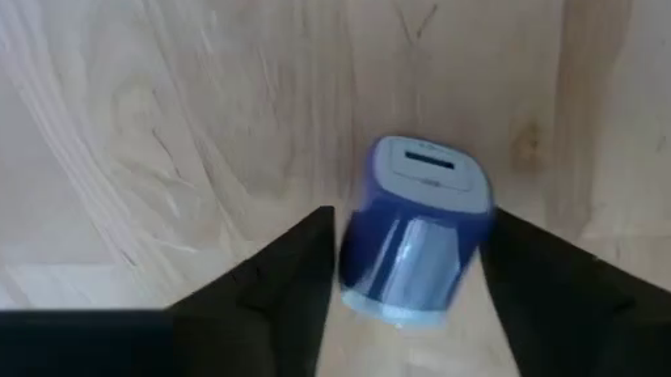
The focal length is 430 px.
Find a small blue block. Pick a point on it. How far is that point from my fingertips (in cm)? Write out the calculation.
Where the fingertips would meet: at (404, 219), depth ≈ 11.0 cm
Small blue block: at (413, 227), depth ≈ 8.8 cm
Forward = object depth − fingertip depth = 8.8 − 11.0 = -2.2 cm
Right of the fingertips ≈ 0.0 cm
Down from the fingertips ≈ -0.2 cm
Total distance = √(forward² + right² + down²) = √((-2.2)² + 0.0² + (-0.2)²) = 2.2 cm
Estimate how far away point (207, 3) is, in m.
0.09
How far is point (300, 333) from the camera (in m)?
0.07
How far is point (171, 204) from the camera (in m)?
0.13
